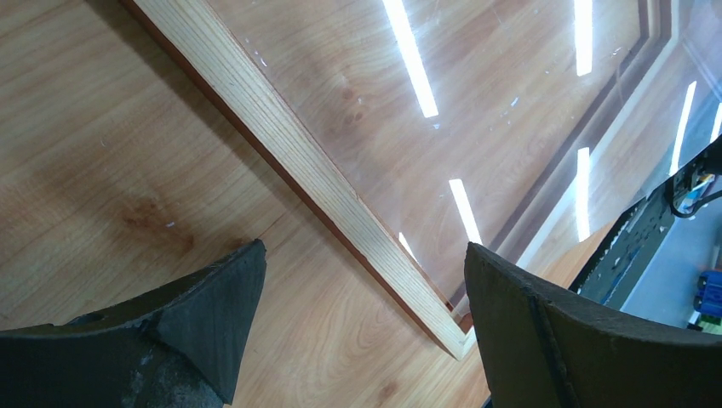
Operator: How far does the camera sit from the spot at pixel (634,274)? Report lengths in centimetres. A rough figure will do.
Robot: approximately 45 cm
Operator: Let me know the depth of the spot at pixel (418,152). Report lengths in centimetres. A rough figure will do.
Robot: approximately 19 cm
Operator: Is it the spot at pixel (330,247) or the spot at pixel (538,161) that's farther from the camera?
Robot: the spot at pixel (538,161)
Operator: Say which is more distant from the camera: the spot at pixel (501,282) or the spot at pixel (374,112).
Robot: the spot at pixel (374,112)
